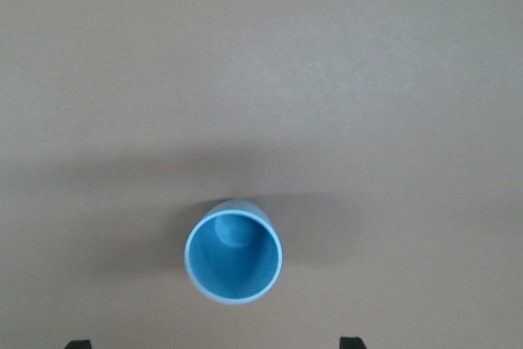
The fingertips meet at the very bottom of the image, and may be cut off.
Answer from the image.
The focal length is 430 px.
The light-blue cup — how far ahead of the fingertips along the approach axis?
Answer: 29.2 cm.
